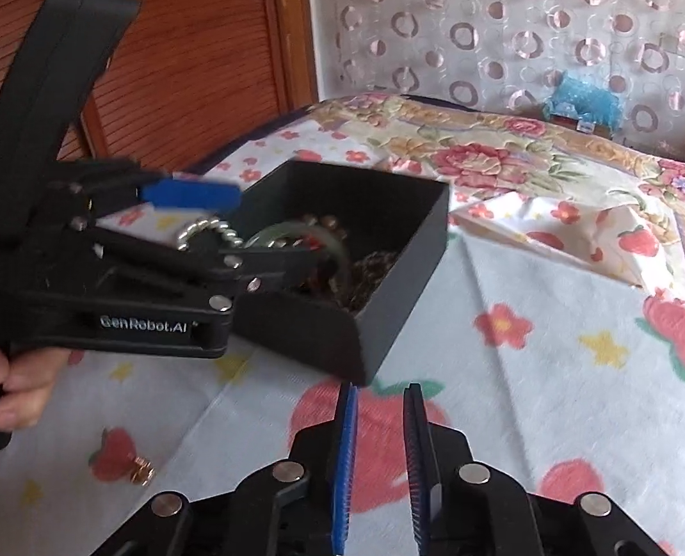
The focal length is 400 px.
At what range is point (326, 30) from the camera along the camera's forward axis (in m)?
1.964

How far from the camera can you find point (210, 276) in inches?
5.08

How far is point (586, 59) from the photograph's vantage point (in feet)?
4.546

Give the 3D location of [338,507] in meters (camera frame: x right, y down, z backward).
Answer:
(-0.002, 0.044, -0.067)

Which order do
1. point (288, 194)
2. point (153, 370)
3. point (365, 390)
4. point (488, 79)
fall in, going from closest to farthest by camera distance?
point (365, 390) → point (153, 370) → point (288, 194) → point (488, 79)

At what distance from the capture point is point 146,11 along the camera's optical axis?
28.83 inches

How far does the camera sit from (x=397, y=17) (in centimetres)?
172.8

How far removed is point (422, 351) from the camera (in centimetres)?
21.2

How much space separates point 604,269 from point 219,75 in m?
1.109

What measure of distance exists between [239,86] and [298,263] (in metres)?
1.153

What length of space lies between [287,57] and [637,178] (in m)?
1.200

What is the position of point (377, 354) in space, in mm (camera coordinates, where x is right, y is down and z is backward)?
(17, 39, -197)

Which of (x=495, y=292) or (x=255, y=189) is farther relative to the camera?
(x=255, y=189)

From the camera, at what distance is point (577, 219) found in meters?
0.731

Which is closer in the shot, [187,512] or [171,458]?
[187,512]

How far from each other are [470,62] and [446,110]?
722 mm

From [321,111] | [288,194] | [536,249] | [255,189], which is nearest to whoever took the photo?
[255,189]

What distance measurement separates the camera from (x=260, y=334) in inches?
8.52

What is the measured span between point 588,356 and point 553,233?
0.611 m

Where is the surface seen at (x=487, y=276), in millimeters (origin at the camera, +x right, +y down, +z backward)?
(97, -2, -252)

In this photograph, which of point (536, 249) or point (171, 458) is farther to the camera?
point (536, 249)

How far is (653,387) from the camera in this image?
0.544ft

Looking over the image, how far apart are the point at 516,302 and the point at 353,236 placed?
0.409ft
